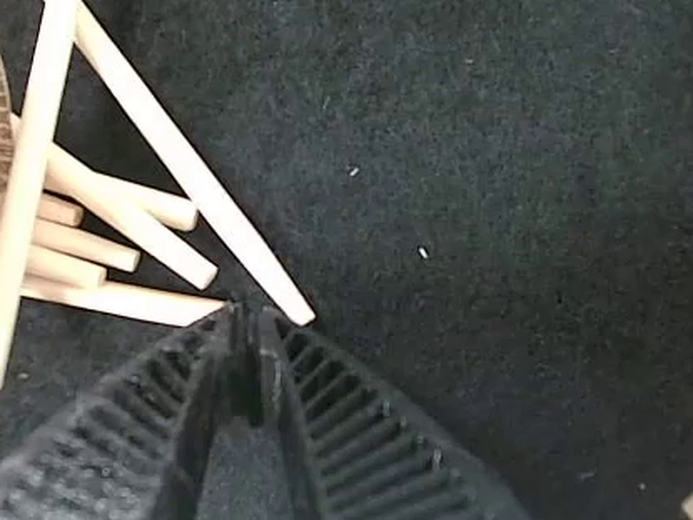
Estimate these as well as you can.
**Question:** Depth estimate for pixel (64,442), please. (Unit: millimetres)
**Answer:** 93 millimetres.

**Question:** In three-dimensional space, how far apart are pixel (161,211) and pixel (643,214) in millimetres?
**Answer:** 84 millimetres.

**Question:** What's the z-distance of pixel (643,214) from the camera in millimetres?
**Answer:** 134 millimetres.

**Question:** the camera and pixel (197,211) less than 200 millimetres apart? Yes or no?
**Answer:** Yes.

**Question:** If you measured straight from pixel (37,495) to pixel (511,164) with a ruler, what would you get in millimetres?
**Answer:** 92 millimetres.

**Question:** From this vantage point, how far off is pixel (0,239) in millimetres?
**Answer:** 120 millimetres.

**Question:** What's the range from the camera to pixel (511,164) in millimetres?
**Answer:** 135 millimetres.

